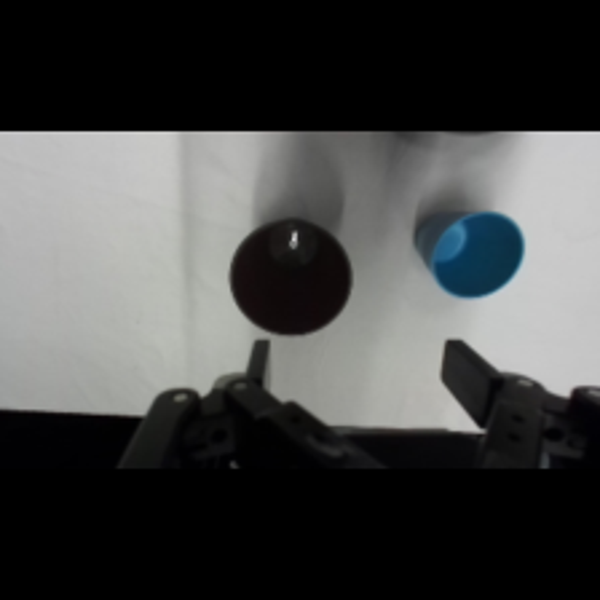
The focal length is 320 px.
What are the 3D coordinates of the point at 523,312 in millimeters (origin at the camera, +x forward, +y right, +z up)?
(390, 268, -10)

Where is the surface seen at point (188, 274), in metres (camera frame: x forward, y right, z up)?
(0.381, -0.132, 0.035)

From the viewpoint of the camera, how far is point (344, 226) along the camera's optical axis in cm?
35.7

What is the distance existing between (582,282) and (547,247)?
0.214ft

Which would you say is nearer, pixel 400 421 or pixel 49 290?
pixel 49 290

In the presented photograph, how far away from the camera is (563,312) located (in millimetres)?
390

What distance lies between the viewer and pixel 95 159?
0.336 meters

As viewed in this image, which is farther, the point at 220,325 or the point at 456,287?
the point at 220,325

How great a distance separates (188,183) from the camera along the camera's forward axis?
34.3 cm

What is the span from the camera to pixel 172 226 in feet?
1.183

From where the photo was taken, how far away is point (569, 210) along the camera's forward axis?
346 millimetres

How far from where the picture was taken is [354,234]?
360mm

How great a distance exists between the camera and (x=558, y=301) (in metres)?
0.385

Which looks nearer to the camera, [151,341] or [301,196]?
[301,196]

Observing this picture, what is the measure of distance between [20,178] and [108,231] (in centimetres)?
9.9

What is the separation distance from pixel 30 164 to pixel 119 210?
3.75 inches

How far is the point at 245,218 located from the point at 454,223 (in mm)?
209

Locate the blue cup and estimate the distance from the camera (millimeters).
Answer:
(472,253), 345 millimeters

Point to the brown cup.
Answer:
(290, 279)
